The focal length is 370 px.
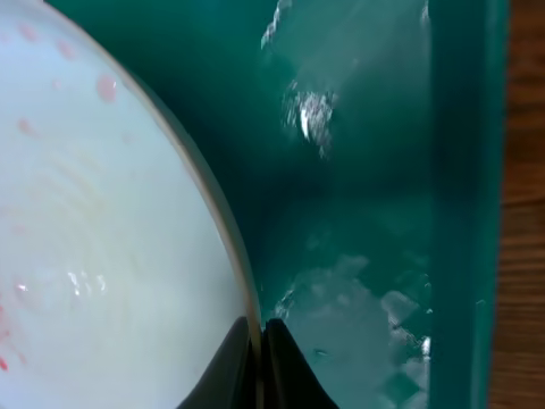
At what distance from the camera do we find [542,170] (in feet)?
0.39

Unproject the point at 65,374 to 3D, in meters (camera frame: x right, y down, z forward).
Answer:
(-0.077, 0.063, 0.132)

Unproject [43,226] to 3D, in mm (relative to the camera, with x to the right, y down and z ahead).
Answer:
(-76, 7, 119)

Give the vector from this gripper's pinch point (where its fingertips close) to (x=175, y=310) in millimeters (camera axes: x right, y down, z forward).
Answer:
(-27, -1, 20)

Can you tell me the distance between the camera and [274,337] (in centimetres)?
7.9

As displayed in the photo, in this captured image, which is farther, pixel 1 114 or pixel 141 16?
pixel 141 16

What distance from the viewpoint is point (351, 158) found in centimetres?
12.9

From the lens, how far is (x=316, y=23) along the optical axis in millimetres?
121

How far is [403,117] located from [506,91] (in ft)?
0.10

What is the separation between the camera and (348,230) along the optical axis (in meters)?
0.14

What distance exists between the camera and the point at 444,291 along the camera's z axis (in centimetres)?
13.1

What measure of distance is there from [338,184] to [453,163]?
0.04m

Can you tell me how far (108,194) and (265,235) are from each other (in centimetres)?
6.0

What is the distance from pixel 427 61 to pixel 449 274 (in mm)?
71

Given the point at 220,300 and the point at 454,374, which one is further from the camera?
the point at 454,374

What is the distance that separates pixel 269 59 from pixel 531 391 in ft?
0.49

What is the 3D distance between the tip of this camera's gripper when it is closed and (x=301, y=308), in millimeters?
56

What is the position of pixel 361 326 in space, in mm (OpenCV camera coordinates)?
(34, 47, 144)

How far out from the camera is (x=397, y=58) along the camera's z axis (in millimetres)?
118

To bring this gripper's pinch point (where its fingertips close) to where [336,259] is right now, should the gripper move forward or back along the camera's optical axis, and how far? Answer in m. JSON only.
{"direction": "forward", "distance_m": 0.045}

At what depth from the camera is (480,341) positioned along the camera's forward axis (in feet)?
0.43

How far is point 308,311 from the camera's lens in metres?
0.15

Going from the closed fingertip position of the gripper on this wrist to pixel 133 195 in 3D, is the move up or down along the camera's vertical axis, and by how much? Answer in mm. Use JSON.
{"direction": "up", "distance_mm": 37}

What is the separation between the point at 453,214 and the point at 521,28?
0.06 meters
